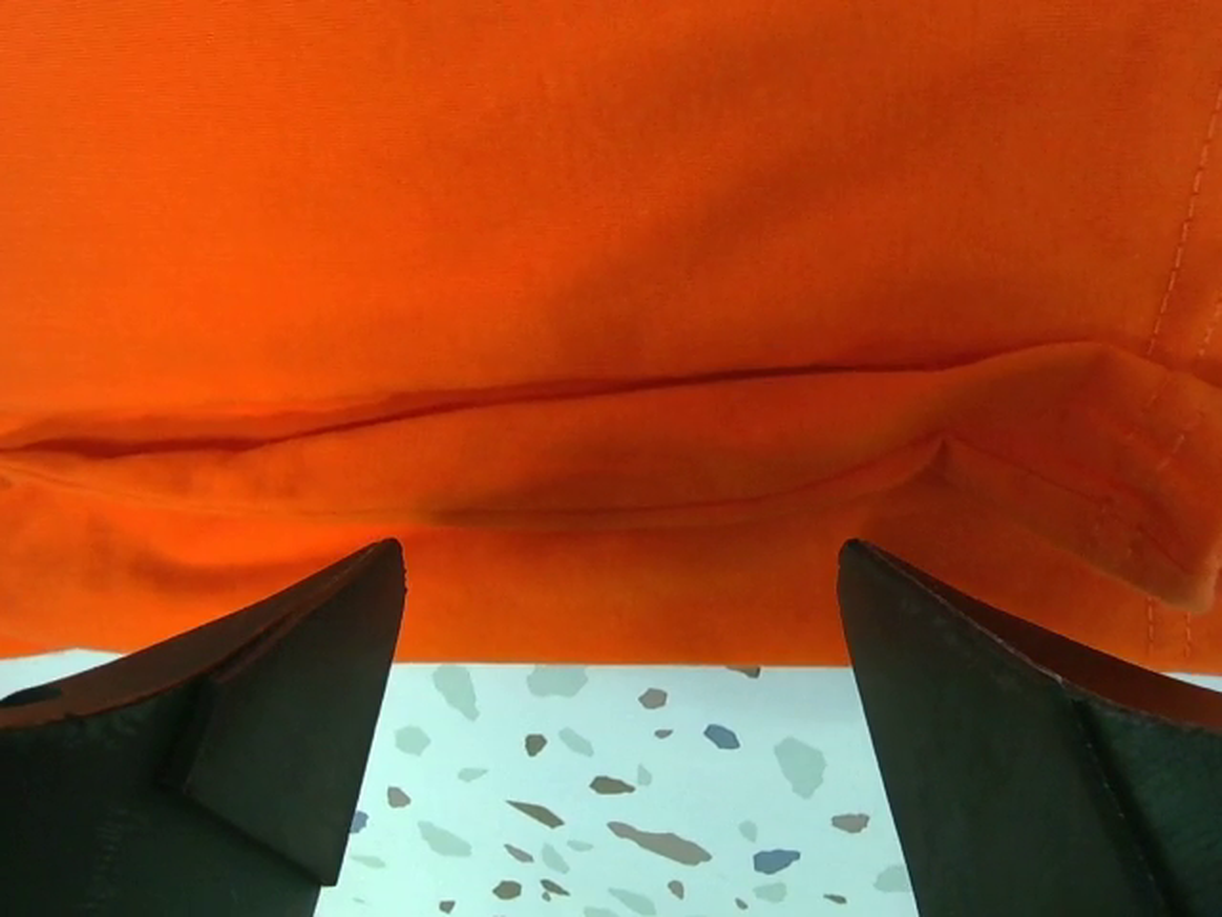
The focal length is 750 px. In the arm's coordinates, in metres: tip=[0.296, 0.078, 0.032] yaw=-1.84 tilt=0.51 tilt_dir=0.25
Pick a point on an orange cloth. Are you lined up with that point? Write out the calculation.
Orange cloth: at (631, 304)
Spot straight below the gripper: (637, 526)
Offset right in the image ≈ -0.002 m
Offset up in the image ≈ 0.048 m
Image right, in the arm's axes = (cos(yaw), sin(yaw)) = (cos(-1.84), sin(-1.84)) = (-0.266, -0.964)
Image up, in the arm's axes = (-sin(yaw), cos(yaw)) = (0.964, -0.266)
Move = offset right × image right + offset up × image up = -0.002 × (-0.266, -0.964) + 0.048 × (0.964, -0.266) = (0.047, -0.011) m
Target = tip + move = (0.296, 0.078) + (0.047, -0.011) = (0.343, 0.067) m
Distance to move = √(0.047² + (-0.011)²) = 0.048 m
Lined up (within 0.02 m)? 0.048 ≥ 0.02, so no
